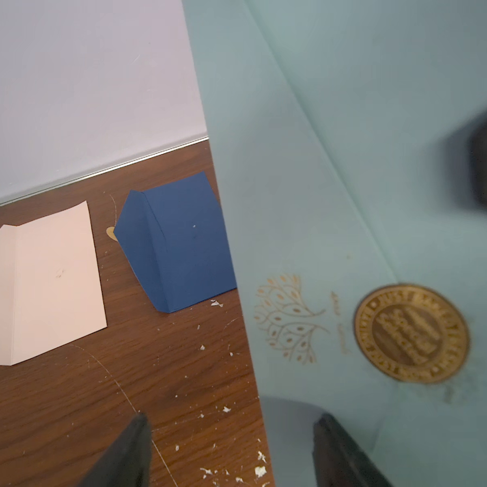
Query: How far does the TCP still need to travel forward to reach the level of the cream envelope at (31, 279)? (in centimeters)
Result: 26.2
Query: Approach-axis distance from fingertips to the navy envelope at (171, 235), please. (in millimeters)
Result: 302
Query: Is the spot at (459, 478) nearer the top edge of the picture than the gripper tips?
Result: no
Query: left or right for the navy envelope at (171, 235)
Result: left
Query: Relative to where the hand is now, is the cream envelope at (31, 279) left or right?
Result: left
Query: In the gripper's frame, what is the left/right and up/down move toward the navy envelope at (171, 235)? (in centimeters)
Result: left 8.3; down 5.4
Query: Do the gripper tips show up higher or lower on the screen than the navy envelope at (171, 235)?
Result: lower
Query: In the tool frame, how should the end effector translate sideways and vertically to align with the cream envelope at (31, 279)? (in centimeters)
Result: left 27.2; down 9.7
